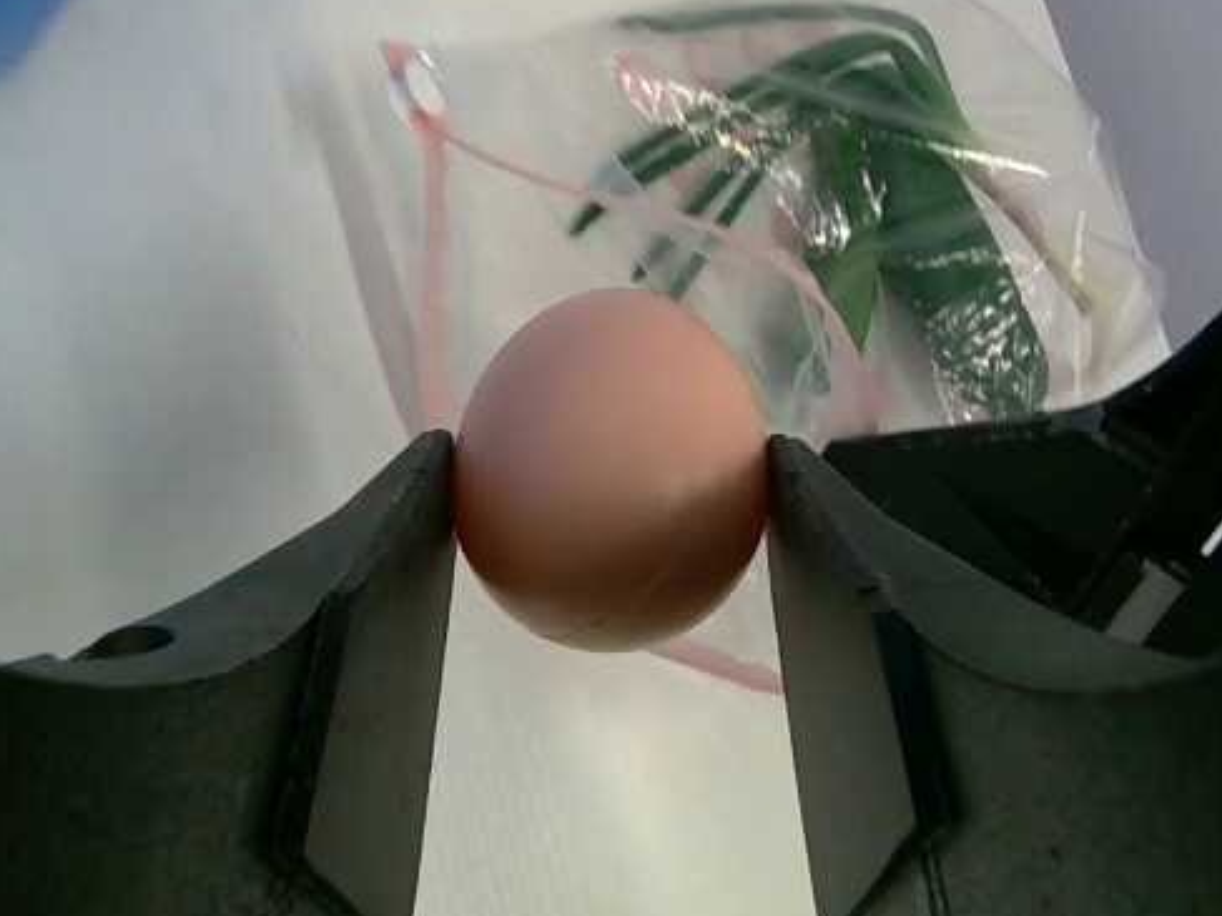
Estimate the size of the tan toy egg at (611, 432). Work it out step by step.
Physical size ≈ 5.0 cm
Endpoints: (611, 292), (611, 648)
Apparent size = 648 - 292 = 356 px
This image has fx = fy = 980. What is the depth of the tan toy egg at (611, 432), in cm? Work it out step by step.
Distance = focal length × physical size / apparent size = 980 × 5.0 / 356 = 13.8 cm
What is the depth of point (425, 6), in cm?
33.3
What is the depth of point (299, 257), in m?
0.28
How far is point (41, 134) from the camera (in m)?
0.25
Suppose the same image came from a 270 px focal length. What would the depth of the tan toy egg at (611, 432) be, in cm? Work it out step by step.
Distance = focal length × physical size / apparent size = 270 × 5.0 / 356 = 3.8 cm
